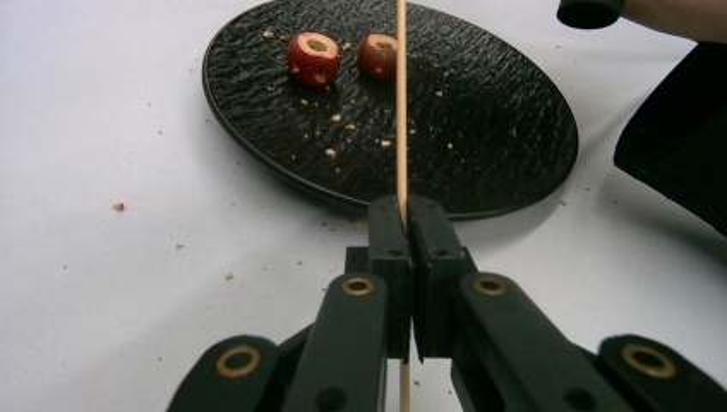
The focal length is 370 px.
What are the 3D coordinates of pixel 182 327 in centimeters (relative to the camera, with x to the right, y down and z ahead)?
(-6.2, 4.1, 12.6)

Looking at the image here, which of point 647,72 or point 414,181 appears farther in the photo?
point 647,72

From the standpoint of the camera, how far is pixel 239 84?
0.188 metres

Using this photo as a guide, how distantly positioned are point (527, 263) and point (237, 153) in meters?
0.146

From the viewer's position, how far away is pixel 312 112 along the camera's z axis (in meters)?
0.195

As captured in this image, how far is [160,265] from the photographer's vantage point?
13.9 cm

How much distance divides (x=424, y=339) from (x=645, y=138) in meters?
0.183

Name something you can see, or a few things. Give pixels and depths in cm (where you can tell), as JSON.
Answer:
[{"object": "black plate", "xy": [480, 127], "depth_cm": 21.4}, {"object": "thin wooden skewer", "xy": [400, 95]}]

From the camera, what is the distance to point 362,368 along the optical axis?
2.04 inches

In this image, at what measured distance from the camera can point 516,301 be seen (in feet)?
0.215

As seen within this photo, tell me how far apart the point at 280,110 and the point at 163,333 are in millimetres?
113

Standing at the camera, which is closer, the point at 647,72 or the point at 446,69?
the point at 446,69

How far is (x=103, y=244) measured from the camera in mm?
140

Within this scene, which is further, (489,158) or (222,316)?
(489,158)

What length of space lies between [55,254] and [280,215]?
0.082 meters

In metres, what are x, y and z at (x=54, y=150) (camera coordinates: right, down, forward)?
(-0.138, -0.025, 0.165)

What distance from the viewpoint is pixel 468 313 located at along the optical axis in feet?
0.215

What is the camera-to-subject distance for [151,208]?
0.154 m
